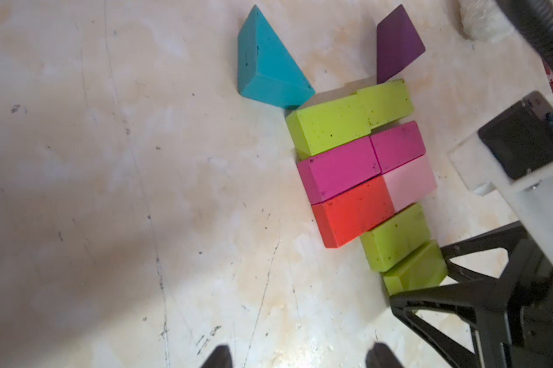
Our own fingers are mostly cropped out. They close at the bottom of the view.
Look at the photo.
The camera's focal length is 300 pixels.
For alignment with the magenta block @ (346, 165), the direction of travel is right.
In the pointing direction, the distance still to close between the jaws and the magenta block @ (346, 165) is 5 inches.
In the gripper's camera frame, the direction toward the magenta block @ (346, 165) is up.
